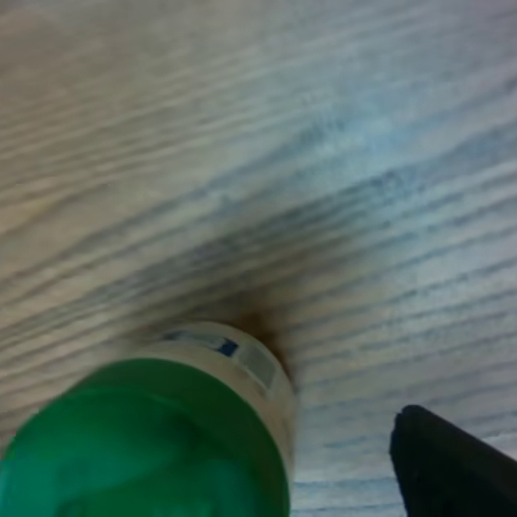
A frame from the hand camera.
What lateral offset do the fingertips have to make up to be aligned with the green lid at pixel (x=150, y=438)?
In the left-right direction, the green lid at pixel (x=150, y=438) is displaced from the claw by 0.8 cm to the left.
